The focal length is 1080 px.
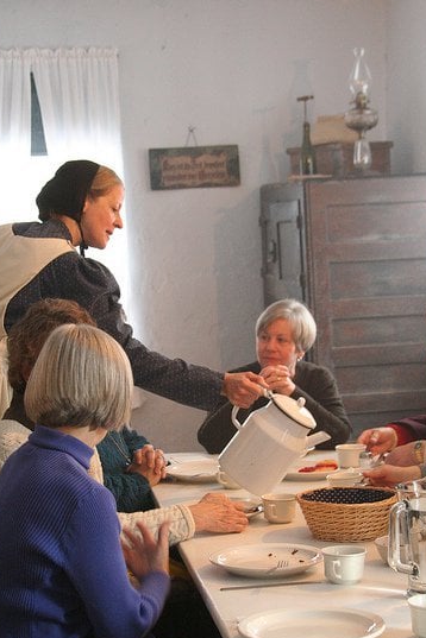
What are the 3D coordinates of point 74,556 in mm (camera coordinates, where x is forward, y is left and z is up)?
(1591, 204, -350)

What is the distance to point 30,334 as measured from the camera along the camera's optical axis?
6.99ft

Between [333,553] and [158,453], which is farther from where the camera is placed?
[158,453]

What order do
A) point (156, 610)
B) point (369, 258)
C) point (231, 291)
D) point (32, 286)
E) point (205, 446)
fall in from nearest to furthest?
point (156, 610), point (32, 286), point (205, 446), point (369, 258), point (231, 291)

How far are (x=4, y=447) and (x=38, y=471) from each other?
0.40 m

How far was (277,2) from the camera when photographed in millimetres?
5284

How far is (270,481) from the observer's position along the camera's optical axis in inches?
93.9

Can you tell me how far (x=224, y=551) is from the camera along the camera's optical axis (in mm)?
2018

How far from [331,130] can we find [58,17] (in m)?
1.40

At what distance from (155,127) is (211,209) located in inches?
18.8

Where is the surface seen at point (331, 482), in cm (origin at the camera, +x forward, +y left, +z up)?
(257, -28, -39)

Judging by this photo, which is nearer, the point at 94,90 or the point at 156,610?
the point at 156,610

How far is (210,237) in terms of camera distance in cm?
529

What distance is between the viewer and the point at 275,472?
238 cm

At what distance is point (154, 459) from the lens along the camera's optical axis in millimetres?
2821

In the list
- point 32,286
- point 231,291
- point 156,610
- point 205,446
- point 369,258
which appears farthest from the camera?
point 231,291

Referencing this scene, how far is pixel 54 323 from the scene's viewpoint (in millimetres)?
2129

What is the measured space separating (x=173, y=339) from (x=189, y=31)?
148cm

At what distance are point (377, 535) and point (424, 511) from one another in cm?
42

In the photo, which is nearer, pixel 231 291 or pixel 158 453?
pixel 158 453

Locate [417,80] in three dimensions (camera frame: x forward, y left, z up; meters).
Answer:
(5.02, -0.94, 1.10)

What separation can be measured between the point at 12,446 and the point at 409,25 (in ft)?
12.1

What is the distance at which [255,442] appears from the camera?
2.37 m
